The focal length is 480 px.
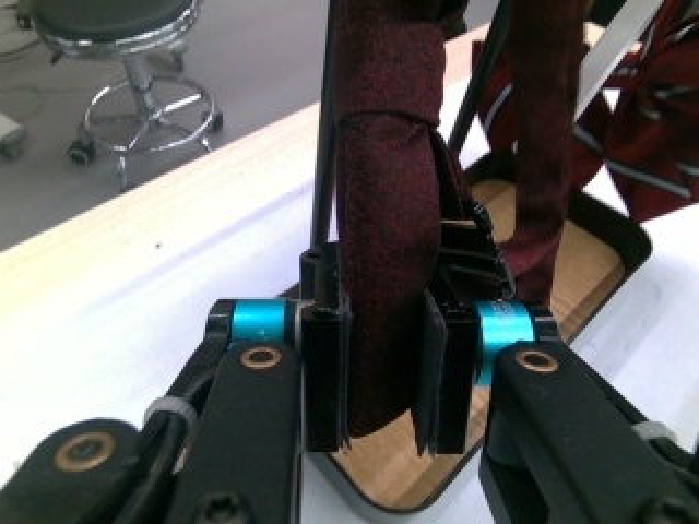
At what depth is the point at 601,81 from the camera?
20.3 cm

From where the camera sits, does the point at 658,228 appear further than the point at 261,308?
Yes

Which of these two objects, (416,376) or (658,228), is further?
(658,228)

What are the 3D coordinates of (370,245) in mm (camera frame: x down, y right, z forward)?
(-3, 3, 81)

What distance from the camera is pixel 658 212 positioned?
26.8 cm

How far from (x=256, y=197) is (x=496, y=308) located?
0.223 meters

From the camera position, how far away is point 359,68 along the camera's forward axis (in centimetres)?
7.8

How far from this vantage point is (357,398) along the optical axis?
8.4 cm

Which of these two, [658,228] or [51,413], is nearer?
[51,413]

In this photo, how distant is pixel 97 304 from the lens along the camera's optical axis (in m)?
0.228

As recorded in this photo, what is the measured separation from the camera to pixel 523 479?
0.070 m

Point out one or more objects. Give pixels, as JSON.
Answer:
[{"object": "dark red tie", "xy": [389, 219]}]

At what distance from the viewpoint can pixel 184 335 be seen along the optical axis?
0.730 ft

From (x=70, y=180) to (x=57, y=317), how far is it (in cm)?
112.4

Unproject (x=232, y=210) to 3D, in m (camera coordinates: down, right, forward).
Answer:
(-0.030, -0.069, 0.276)

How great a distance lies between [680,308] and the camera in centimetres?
25.7

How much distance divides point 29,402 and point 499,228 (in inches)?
9.66
